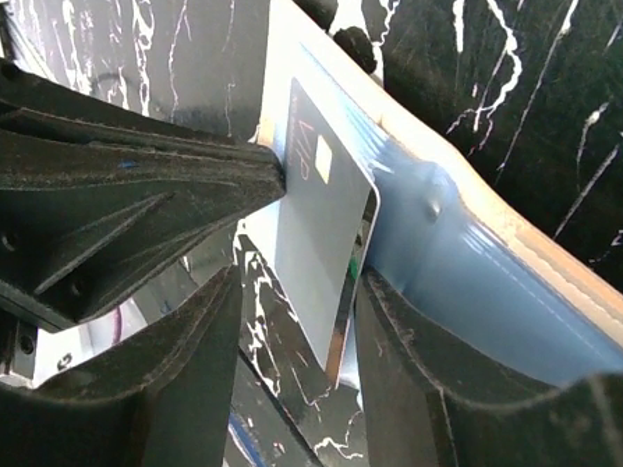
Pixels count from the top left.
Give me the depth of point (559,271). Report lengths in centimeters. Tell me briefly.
Its depth is about 10.6cm.
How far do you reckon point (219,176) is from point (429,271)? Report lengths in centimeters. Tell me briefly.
Around 6.7cm.
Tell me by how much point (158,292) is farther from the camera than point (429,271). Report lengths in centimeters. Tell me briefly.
27.4cm, approximately.
